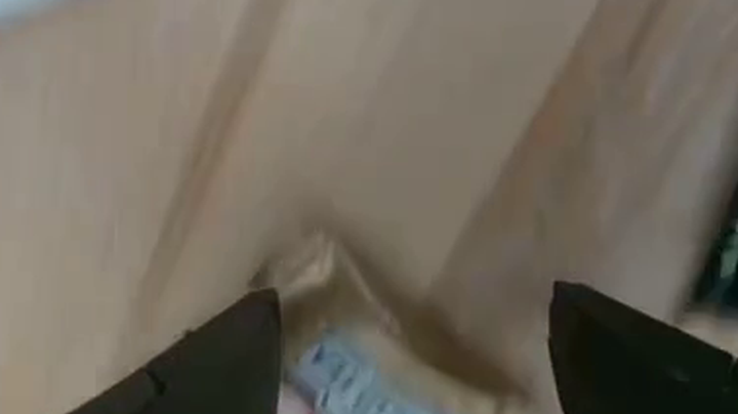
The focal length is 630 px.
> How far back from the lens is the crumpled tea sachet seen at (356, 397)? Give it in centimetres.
Roughly 12.4 centimetres.
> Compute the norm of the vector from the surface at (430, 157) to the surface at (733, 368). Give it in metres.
Roughly 0.054 metres.
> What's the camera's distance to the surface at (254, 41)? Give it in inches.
Roughly 4.1 inches.
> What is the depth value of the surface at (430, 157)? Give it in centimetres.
Roughly 10.8 centimetres.
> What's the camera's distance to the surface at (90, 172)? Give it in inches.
Roughly 4.5 inches.
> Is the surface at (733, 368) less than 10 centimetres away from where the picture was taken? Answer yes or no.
Yes.
